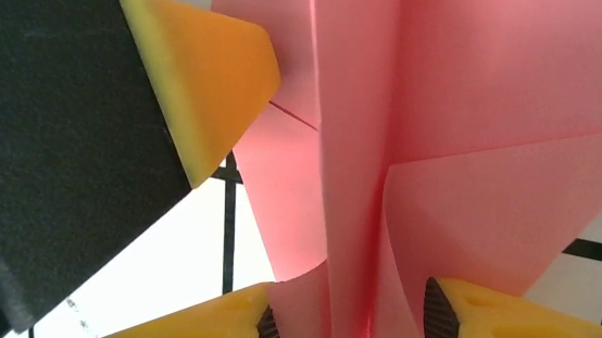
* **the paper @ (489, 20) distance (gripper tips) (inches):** 3
